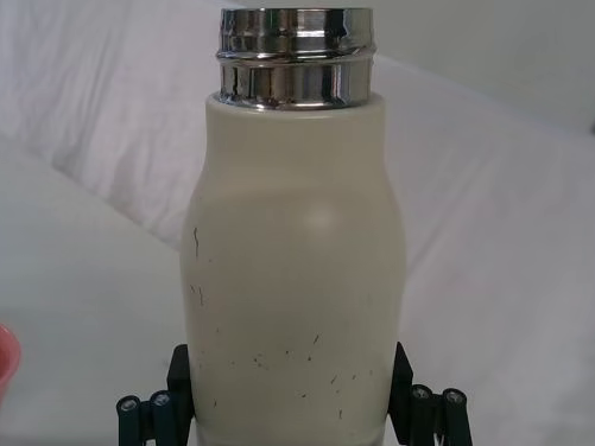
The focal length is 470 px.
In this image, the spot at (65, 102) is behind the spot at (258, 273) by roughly 61.1 centimetres.
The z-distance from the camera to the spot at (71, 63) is 71.0 centimetres.
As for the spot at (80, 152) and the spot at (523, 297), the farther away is the spot at (80, 152).
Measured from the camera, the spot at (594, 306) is 46.4 centimetres away.
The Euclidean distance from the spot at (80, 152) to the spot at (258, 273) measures 71.2 centimetres.
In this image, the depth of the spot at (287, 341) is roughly 12.2 centimetres.
